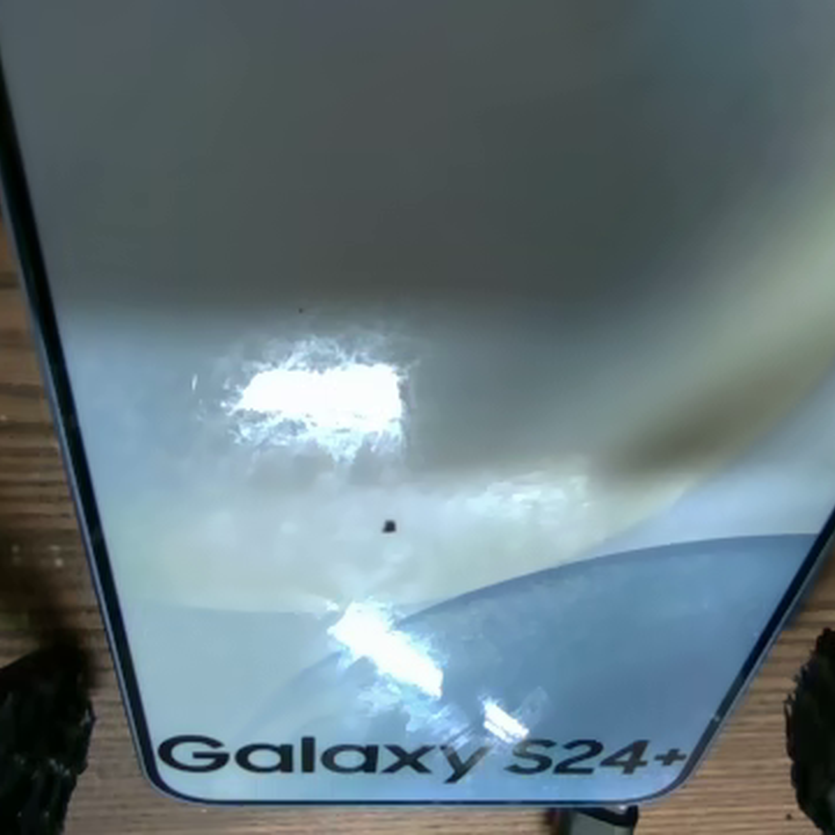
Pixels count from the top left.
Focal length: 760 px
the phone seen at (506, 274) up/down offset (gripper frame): up 6cm
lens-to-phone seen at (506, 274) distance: 6cm
